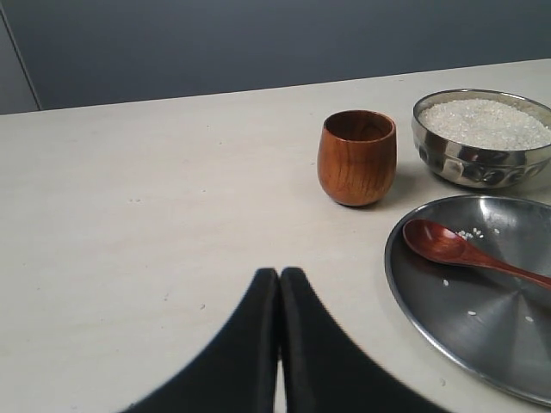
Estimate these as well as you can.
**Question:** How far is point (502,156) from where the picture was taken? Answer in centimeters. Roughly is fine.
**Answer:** 37 centimeters.

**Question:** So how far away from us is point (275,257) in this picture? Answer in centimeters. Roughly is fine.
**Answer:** 36 centimeters.

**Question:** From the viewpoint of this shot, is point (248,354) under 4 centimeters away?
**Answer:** No.

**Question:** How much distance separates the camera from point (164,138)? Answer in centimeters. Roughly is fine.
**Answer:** 56 centimeters.

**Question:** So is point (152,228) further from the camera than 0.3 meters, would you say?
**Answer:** Yes.

